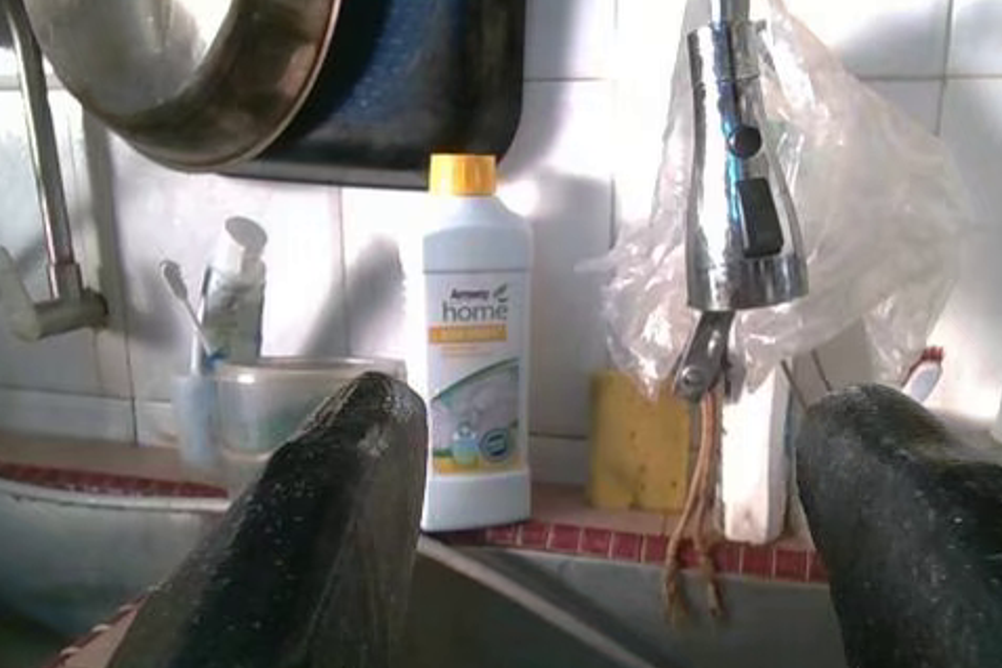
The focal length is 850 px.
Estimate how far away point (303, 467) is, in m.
0.073
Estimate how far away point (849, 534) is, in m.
0.088
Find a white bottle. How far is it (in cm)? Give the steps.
Location: (469, 259)
Opposite edges: (466, 156), (466, 528)
Apparent span = 528 − 156 = 372 px
Physical span ≈ 22.8 cm
Depth = focal length × physical span ÷ apparent span = 850 × 22.8 ÷ 372 = 52.1 cm
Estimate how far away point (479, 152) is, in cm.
55.1
